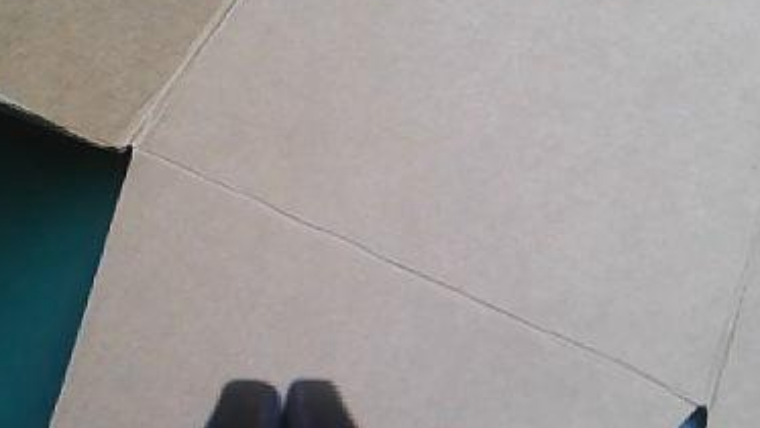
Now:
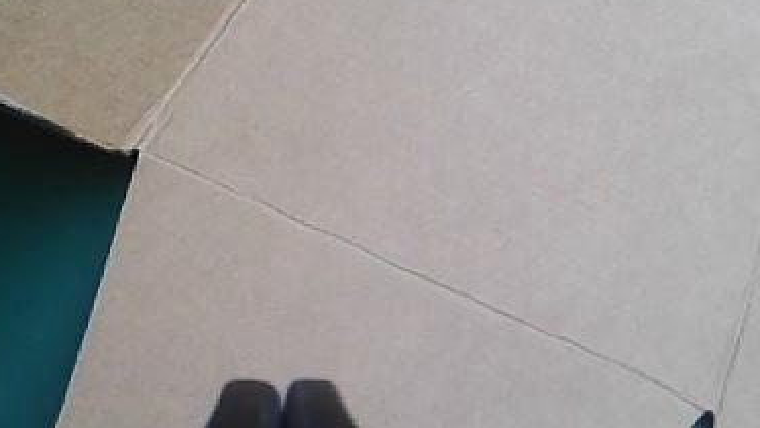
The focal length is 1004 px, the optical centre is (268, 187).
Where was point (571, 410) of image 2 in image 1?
[565, 406]
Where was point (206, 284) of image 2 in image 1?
[201, 281]
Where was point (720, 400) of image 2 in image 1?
[712, 395]
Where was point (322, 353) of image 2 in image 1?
[318, 350]
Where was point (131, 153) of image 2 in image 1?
[125, 150]
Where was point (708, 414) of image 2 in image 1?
[700, 409]
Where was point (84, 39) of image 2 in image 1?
[79, 37]
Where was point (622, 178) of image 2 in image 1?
[616, 174]
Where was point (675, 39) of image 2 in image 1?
[668, 36]
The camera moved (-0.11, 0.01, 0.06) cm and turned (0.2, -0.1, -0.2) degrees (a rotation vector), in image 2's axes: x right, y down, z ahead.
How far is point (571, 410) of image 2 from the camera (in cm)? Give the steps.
In image 1: (565, 406)
Lens distortion: small
With the camera's turn undone = (565, 406) rotated by (-0.2, 0.1, 0.2) degrees = (566, 411)
Shift in x = 566 − 571 = -5 px, too small to triangulate
Estimated depth ≈ 27.3 cm
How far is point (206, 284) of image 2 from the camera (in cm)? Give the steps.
In image 1: (201, 281)
Lens distortion: small
With the camera's turn undone = (201, 281) rotated by (-0.2, 0.1, 0.2) degrees = (202, 284)
Shift in x = 202 − 206 = -4 px, too small to triangulate
Estimated depth ≈ 29.9 cm
